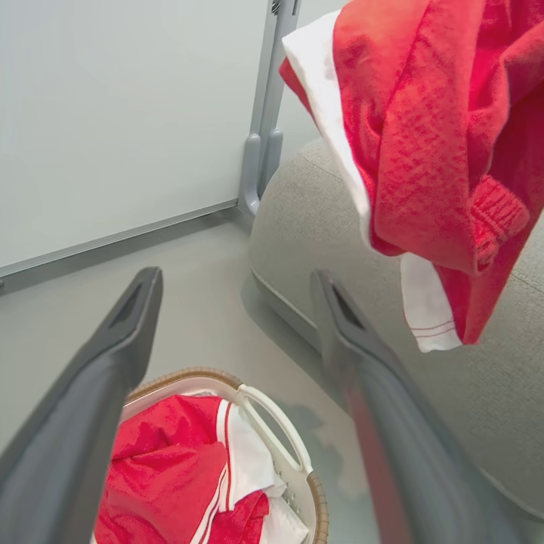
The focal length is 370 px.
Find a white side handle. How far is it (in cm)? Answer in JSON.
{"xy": [250, 394], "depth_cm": 40.8}
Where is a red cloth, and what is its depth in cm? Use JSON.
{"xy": [169, 489], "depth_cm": 34.1}
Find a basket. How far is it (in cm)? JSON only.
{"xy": [196, 382], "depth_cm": 43.3}
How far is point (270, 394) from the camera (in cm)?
58.3
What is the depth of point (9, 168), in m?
0.542
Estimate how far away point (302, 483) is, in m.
0.363
